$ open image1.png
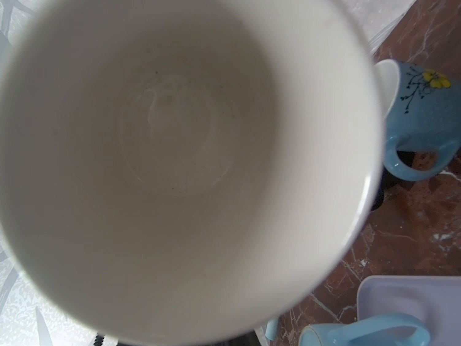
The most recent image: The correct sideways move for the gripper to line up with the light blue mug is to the right.
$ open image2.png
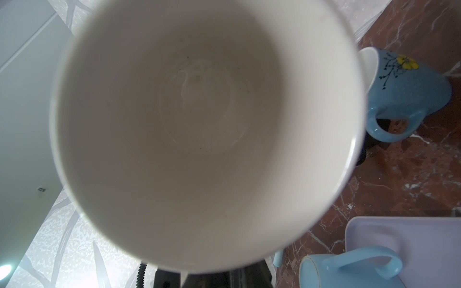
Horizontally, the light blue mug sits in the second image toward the right.
